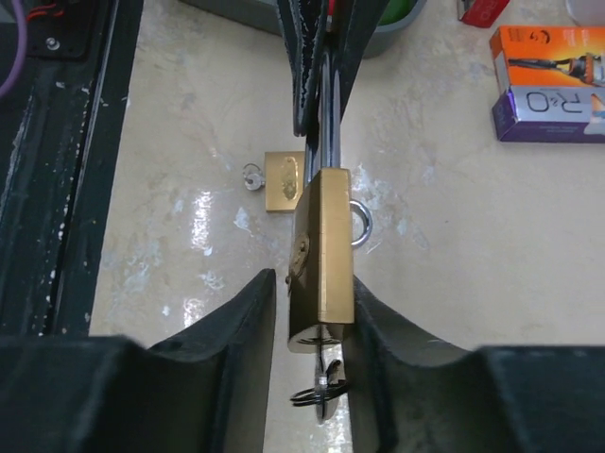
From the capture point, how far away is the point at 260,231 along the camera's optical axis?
388 millimetres

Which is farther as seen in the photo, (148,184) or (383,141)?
(383,141)

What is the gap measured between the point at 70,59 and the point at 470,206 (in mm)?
488

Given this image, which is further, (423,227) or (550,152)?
(550,152)

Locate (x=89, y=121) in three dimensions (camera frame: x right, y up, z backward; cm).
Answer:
(-24.8, 12.5, -41.4)

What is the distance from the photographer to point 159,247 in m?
0.38

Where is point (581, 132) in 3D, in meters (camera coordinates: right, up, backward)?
(0.307, 0.113, -0.415)

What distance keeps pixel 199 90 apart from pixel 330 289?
0.41m

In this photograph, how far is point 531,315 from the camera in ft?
1.24

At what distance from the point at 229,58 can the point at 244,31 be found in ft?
0.14

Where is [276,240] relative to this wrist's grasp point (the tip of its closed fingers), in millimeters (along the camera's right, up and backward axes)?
(-33, 10, -237)

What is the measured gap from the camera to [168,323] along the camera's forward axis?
14.12 inches

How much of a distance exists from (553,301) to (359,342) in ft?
1.29

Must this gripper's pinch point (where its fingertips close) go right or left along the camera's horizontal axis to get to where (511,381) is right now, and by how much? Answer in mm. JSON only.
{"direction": "right", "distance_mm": 19}

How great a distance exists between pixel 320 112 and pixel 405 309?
28.2cm

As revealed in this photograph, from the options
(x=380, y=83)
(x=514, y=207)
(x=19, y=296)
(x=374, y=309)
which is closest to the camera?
(x=374, y=309)

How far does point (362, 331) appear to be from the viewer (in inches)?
3.32

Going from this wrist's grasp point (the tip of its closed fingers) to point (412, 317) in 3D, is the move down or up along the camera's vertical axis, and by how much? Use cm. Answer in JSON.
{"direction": "down", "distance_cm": 6.7}

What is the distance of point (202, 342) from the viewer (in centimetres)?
7.6

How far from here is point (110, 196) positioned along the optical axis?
1.291 ft

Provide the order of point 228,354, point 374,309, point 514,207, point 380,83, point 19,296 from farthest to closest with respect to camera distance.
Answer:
point 380,83 > point 514,207 > point 19,296 > point 374,309 > point 228,354

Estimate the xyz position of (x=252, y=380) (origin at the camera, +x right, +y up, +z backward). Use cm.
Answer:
(-1.3, -3.3, -8.3)

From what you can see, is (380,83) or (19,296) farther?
(380,83)

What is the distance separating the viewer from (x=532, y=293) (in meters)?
0.38

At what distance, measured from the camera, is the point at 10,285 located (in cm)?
35.6

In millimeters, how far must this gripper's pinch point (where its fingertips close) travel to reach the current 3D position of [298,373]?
233

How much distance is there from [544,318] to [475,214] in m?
0.13
